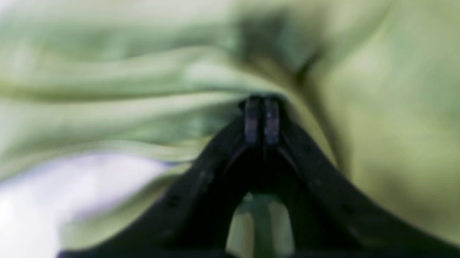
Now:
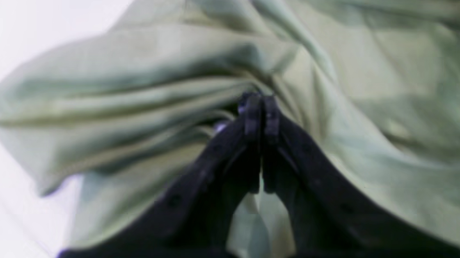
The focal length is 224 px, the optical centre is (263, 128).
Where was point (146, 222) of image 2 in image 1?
on the gripper
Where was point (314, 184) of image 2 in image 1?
on the gripper
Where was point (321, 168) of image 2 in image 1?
on the gripper
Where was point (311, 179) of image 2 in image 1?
on the gripper
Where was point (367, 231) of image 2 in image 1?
on the gripper
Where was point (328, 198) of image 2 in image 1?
on the gripper
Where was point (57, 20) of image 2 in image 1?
out of view
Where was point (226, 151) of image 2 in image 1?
on the gripper
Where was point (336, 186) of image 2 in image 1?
on the gripper
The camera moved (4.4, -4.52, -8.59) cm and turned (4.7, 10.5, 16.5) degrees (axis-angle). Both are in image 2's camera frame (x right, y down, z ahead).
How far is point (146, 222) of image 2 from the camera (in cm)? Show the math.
In image 1: it moves with the camera, so can't triangulate
Depth by eye ≈ 5.6 cm
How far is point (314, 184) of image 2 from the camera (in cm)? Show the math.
In image 1: it moves with the camera, so can't triangulate
Depth by eye ≈ 6.6 cm
